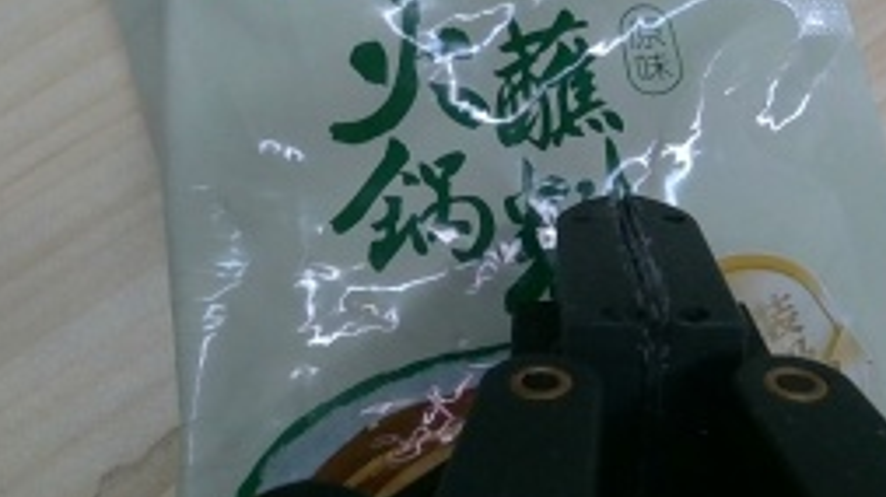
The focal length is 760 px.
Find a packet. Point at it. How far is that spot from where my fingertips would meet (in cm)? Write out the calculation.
Where the fingertips would meet: pixel (618, 264), depth ≈ 11.4 cm
Packet: pixel (485, 12), depth ≈ 13.1 cm
Ahead = object depth - fingertip depth = 13.1 - 11.4 = 1.7 cm
Right of the fingertips ≈ -2.1 cm
Down from the fingertips ≈ -4.2 cm
Straight-line distance = √(ahead² + right² + down²) = √(1.7² + (-2.1)² + (-4.2)²) = 5.0 cm
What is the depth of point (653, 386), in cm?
7.7
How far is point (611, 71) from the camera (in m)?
0.129
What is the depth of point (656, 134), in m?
0.127
